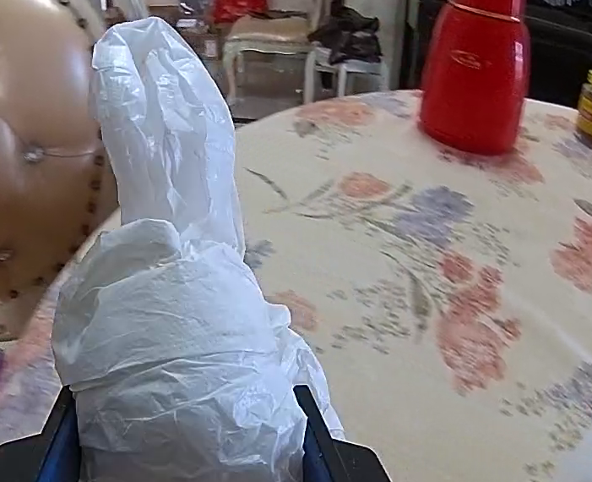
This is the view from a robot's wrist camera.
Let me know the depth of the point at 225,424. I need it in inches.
About 3.4 in.
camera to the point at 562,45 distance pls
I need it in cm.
About 204.1 cm.
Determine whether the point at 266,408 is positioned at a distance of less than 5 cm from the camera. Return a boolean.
False
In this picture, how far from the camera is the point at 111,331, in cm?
About 9.0 cm.
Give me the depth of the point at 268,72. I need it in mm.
About 3134 mm.
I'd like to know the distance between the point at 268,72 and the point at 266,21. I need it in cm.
About 36.8 cm.
